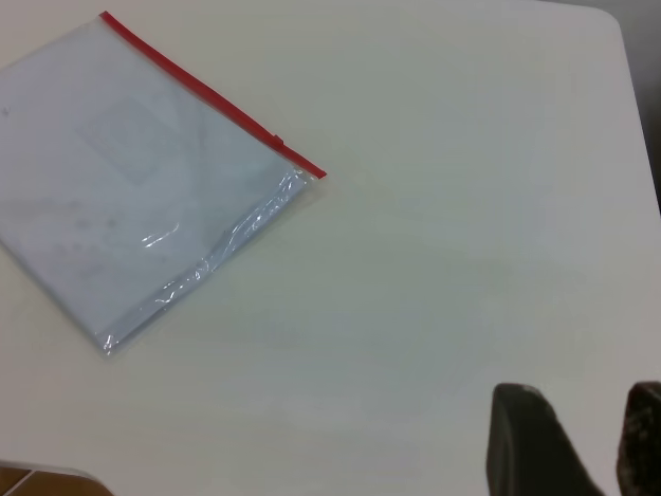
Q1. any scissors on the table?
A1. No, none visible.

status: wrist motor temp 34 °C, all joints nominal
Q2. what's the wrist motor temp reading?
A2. The wrist motor is at 34 °C.

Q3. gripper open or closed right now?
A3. Open, fingers apart.

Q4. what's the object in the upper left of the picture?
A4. It's a clear plastic zip bag with a red slider closure.

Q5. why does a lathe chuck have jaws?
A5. The jaws clamp the workpiece so it stays put while it spins.

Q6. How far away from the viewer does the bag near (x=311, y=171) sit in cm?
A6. About 56.7 cm.

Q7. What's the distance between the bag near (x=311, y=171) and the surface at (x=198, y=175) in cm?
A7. About 9.9 cm.

